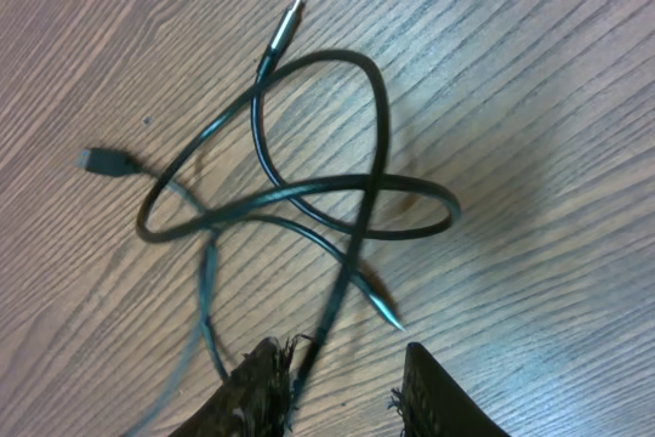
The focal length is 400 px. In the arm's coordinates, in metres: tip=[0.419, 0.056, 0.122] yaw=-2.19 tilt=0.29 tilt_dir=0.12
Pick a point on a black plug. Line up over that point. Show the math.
Black plug: at (109, 163)
Spot straight below the gripper: (397, 230)
Offset right in the picture ≈ -0.182 m
Offset up in the picture ≈ 0.033 m
Picture right, in the arm's axes = (cos(yaw), sin(yaw)) = (cos(-2.19), sin(-2.19)) = (-0.580, -0.814)
Picture up, in the arm's axes = (-sin(yaw), cos(yaw)) = (0.814, -0.580)
Move = offset right × picture right + offset up × picture up = -0.182 × (-0.580, -0.814) + 0.033 × (0.814, -0.580) = (0.132, 0.129) m
Target = tip + move = (0.419, 0.056) + (0.132, 0.129) = (0.551, 0.185) m
Distance to move = √(0.132² + 0.129²) = 0.185 m
Lined up already (within 0.02 m)? 0.185 ≥ 0.02, so no
